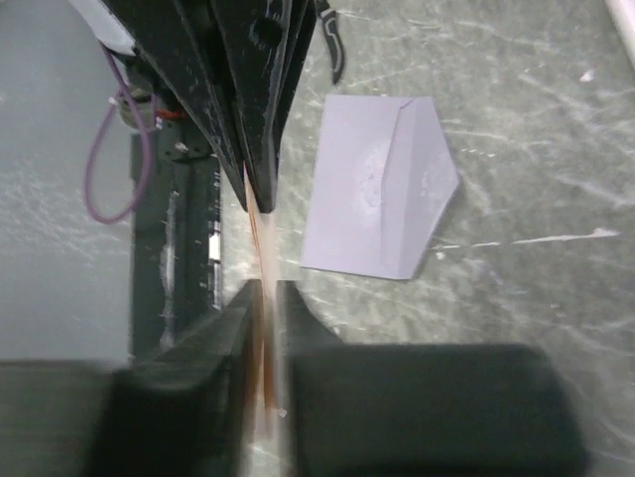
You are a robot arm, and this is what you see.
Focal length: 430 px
distance camera to point (436,374) (millimetres) ... 34
shallower of point (70,184) and point (359,282) ... point (359,282)
line length point (75,143) to point (227,160) (millimetres) ... 552
